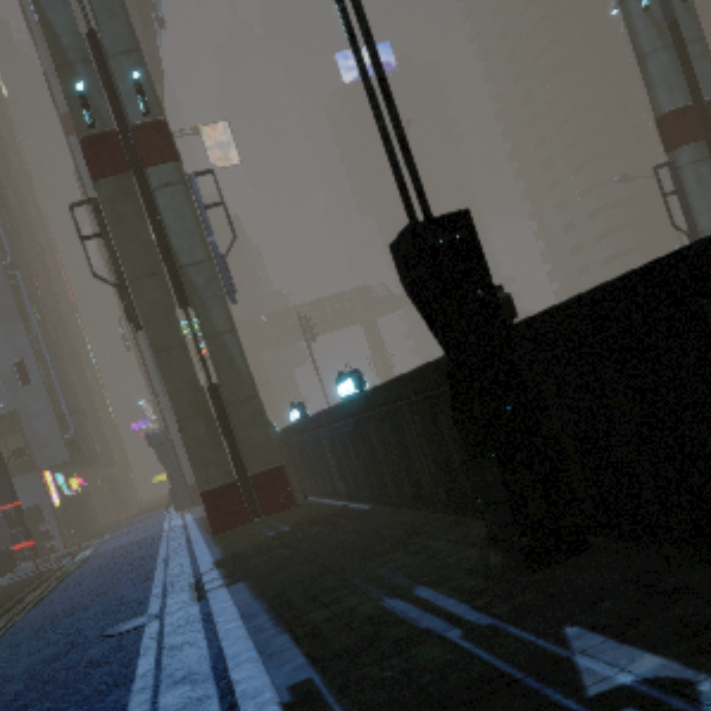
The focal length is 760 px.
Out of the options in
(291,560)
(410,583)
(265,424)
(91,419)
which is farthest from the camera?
(91,419)

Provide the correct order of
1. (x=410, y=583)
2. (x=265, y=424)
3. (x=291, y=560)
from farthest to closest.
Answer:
1. (x=265, y=424)
2. (x=291, y=560)
3. (x=410, y=583)

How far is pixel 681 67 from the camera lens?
76.5 ft

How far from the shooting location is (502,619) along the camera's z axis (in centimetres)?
511

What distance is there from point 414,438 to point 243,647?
442cm

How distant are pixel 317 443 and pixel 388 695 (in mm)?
12455

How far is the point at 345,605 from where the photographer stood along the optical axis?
696cm

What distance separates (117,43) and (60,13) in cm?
147

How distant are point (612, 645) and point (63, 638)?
8779 mm

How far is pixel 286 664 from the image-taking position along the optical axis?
569 centimetres

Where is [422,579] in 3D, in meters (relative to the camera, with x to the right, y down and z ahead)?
(0.63, 2.15, 7.01)

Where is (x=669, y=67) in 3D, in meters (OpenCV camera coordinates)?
(9.08, -8.14, 23.21)

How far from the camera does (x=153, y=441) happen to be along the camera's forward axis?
116 ft

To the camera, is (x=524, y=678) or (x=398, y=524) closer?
(x=524, y=678)

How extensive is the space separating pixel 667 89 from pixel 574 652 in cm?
2245

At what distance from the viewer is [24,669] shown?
9.02 m

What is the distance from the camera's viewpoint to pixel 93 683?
7.12 metres

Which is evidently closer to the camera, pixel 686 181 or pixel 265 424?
pixel 265 424

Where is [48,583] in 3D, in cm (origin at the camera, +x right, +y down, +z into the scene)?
(-843, 636, 2023)

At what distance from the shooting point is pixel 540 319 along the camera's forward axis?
6.64m

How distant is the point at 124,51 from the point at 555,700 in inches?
765

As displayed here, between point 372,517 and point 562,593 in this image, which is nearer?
point 562,593

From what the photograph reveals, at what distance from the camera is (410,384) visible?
33.8 feet
